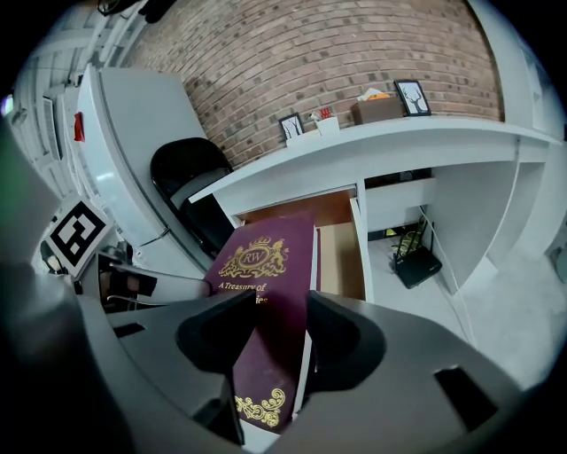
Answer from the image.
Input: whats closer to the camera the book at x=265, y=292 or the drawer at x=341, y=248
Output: The book
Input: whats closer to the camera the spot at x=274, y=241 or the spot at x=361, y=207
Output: The spot at x=274, y=241
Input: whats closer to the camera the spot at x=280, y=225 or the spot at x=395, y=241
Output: The spot at x=280, y=225
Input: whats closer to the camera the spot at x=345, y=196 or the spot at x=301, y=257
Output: The spot at x=301, y=257
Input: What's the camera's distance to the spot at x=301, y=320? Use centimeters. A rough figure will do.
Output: Approx. 9 centimeters
